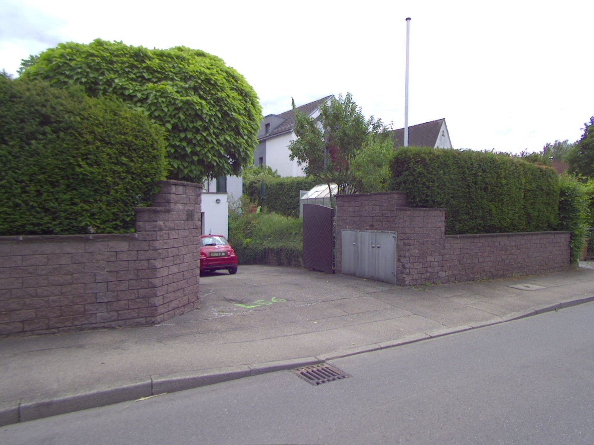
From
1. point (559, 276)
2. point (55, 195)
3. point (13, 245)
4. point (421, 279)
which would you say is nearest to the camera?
point (13, 245)

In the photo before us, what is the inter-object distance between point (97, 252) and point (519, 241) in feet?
35.7

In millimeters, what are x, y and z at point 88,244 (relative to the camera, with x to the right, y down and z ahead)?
(-2699, 273, 4673)

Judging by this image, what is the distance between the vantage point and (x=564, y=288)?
806cm

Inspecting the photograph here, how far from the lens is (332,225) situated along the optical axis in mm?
12536

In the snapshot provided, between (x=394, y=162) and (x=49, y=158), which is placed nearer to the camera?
(x=49, y=158)

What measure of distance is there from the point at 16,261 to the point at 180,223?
210cm

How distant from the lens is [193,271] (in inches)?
237

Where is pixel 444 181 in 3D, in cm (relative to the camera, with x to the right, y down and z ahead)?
(359, -96, 900)

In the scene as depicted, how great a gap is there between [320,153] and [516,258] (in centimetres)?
765

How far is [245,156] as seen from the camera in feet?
27.1

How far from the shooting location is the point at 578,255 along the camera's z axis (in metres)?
15.1

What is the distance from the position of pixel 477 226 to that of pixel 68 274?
379 inches

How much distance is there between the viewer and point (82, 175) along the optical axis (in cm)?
483

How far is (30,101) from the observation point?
447 centimetres

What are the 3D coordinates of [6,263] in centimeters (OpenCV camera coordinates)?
(-346, 47, 428)

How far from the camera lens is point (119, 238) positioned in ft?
15.8

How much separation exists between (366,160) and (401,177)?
1219mm

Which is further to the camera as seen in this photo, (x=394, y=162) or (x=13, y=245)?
(x=394, y=162)

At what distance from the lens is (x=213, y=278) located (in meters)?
8.77

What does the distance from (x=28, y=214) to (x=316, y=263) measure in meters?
8.60

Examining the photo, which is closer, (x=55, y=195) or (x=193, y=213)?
(x=55, y=195)

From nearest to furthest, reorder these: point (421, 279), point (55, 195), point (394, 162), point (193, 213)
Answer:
point (55, 195) < point (193, 213) < point (421, 279) < point (394, 162)
